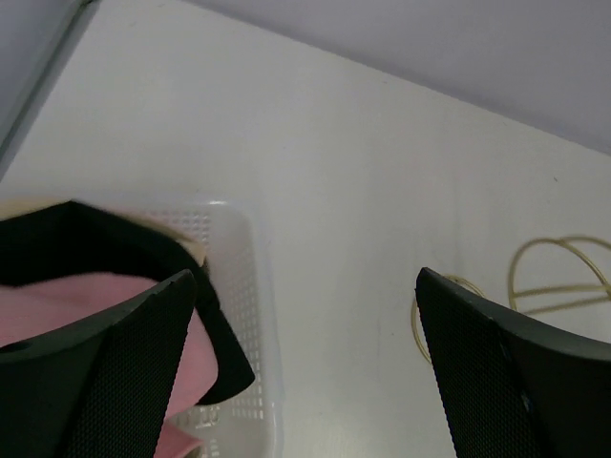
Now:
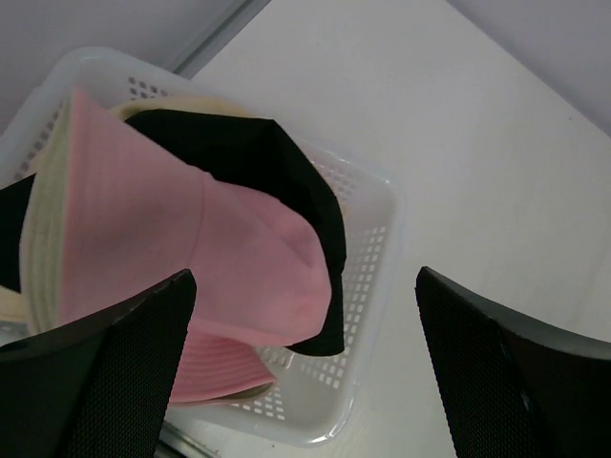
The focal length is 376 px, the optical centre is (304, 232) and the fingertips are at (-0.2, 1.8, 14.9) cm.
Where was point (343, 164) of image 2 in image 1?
[184, 206]
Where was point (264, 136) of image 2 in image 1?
[70, 218]
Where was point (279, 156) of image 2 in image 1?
[96, 231]
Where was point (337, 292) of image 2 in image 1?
[222, 329]
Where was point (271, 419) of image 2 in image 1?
out of view
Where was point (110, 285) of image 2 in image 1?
out of view
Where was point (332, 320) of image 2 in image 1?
[228, 357]
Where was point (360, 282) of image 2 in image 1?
[247, 307]
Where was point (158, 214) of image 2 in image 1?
out of view
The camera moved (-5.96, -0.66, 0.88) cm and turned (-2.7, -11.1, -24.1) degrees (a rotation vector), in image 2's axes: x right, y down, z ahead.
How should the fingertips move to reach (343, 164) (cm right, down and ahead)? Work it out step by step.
In image 1: (184, 206)
Lens distortion: small
Without the rotation = (184, 206) rotated by (2.7, 11.1, 24.1) degrees = (282, 159)
Shift in x = 282 - 343 = -61 px
Pixels from centre = 282 - 304 = -22 px
Depth = (focal length * move right - pixels from centre * move ahead) / shift = (376 * (-5.96) - (-22) * 0.88) / (-61) = (-2240.96 - (-19.36)) / (-61) = -2221.6 / (-61) = 36.4 cm
Right of the camera = (x - centre x) * depth / focal length = (343 - 304) * 36.4 / 376 = 3.8 cm
Down from the camera = (y - centre y) * depth / focal length = (164 - 232) * 36.4 / 376 = -6.6 cm
From the fingertips = (right, down, depth) - fingertips = (3.8, -6.6, 36.4) - (-0.2, 1.8, 14.9) = (4.0, -8.4, 21.5) cm
Between the fingers? no
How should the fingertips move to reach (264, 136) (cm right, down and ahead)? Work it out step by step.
In image 1: (70, 218)
Lens distortion: small
Without the rotation = (70, 218) rotated by (2.7, 11.1, 24.1) degrees = (185, 130)
Shift in x = 185 - 264 = -79 px
Pixels from centre = 185 - 304 = -119 px
Depth = (focal length * move right - pixels from centre * move ahead) / shift = (376 * (-5.96) - (-119) * 0.88) / (-79) = (-2240.96 - (-104.72)) / (-79) = -2136.24 / (-79) = 27.0 cm
Right of the camera = (x - centre x) * depth / focal length = (264 - 304) * 27.0 / 376 = -2.9 cm
Down from the camera = (y - centre y) * depth / focal length = (136 - 232) * 27.0 / 376 = -6.9 cm
From the fingertips = (right, down, depth) - fingertips = (-2.9, -6.9, 27.0) - (-0.2, 1.8, 14.9) = (-2.7, -8.7, 12.1) cm
Between the fingers? no
